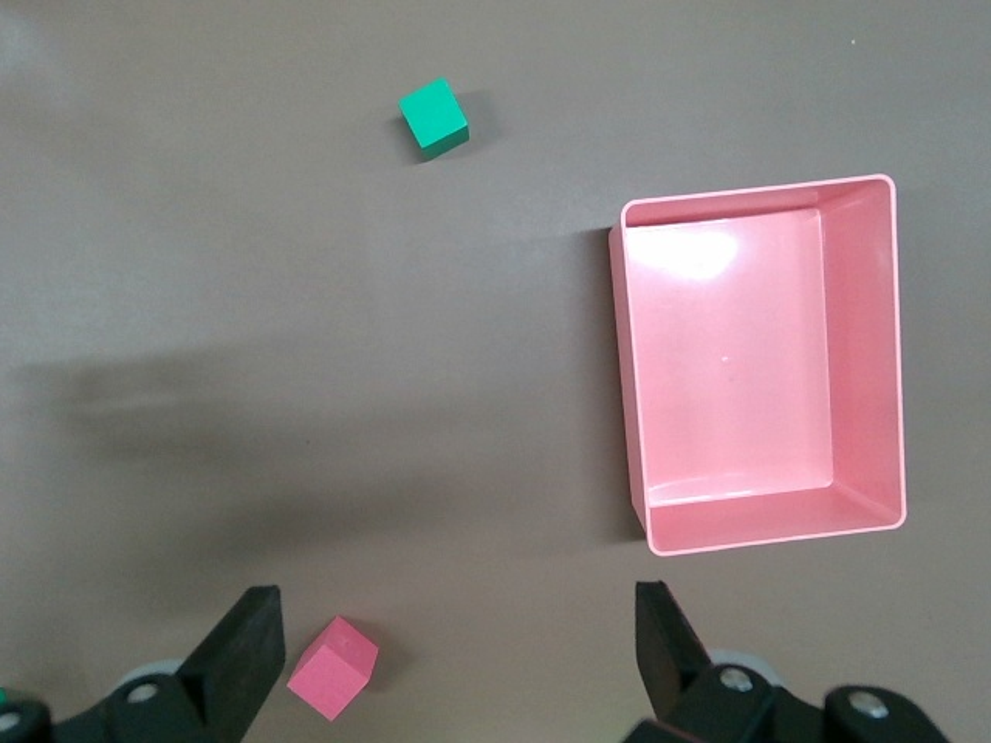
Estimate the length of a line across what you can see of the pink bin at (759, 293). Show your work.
True size ≈ 32.5 cm
Edges: (749, 189), (780, 540)
Size in pixels = √((780 − 749)² + (540 − 189)²) = 352 px
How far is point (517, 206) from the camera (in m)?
0.607
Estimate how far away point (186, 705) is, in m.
0.100
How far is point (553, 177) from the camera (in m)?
0.604
